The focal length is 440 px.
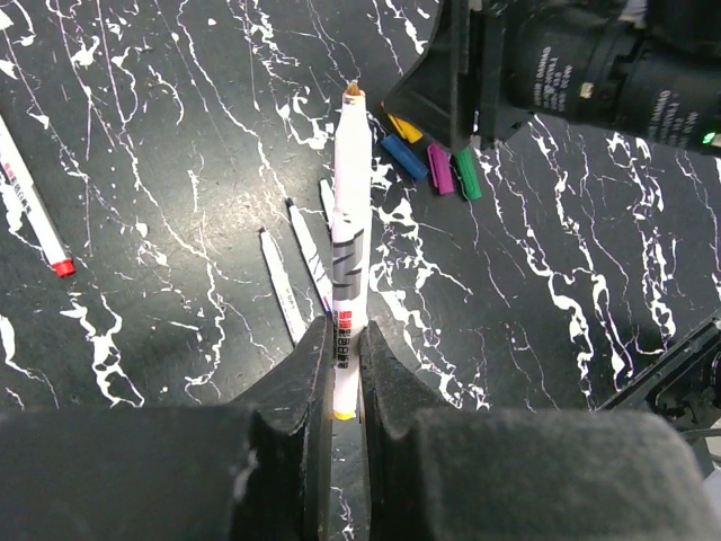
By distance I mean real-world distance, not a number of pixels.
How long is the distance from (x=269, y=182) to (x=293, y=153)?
27 millimetres

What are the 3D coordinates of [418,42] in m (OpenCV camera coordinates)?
(0.052, -0.183, 0.348)

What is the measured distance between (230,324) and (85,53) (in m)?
0.188

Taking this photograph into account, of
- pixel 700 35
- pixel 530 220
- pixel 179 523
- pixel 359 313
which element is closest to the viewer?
pixel 179 523

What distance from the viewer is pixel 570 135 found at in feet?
1.312

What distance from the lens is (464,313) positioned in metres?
0.354

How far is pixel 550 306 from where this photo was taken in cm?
38.5

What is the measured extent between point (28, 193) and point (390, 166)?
0.232 meters

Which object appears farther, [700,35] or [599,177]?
[599,177]

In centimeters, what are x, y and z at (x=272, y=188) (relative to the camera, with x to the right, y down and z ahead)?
(-5.5, -5.8, 30.4)

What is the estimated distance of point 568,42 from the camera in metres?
0.206

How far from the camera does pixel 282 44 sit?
31.0 centimetres

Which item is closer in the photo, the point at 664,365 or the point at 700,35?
the point at 700,35

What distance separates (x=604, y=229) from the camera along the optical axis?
0.411 metres

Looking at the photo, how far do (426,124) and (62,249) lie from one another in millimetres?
236

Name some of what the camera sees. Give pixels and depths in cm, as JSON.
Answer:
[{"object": "white pen", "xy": [350, 225], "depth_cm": 11.4}, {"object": "red-ended pen", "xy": [34, 215], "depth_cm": 24.7}]

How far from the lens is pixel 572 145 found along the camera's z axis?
0.401 metres

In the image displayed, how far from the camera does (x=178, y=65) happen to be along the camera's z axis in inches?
11.23
